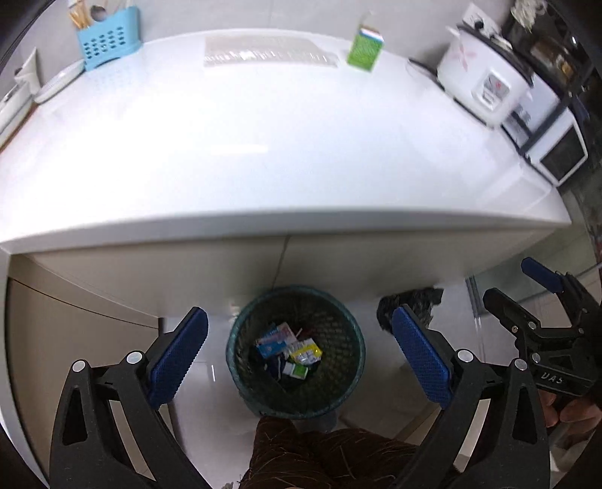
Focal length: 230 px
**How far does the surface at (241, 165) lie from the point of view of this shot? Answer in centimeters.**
17.5 cm.

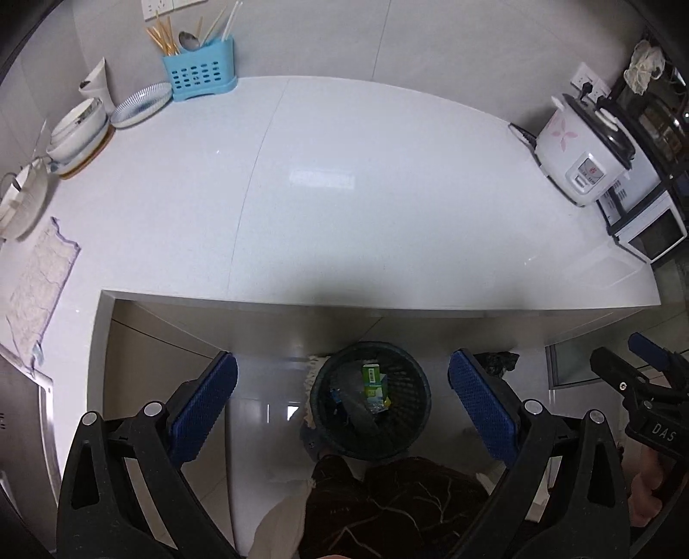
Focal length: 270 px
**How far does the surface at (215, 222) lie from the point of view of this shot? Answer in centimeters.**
30.6 cm.

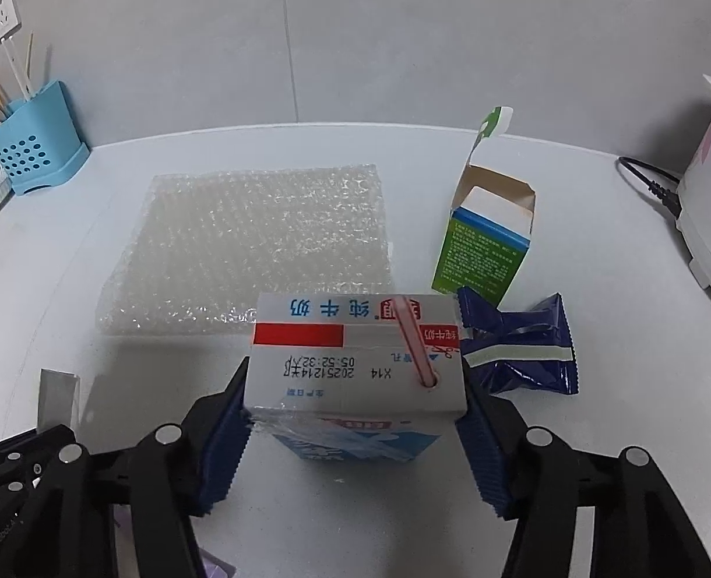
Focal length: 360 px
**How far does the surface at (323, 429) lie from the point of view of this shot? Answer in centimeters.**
10.6 cm.

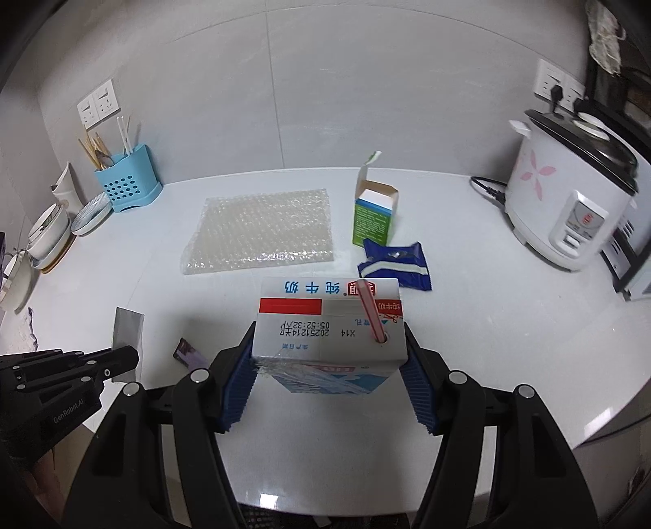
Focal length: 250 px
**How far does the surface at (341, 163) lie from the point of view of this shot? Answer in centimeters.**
47.9 cm.

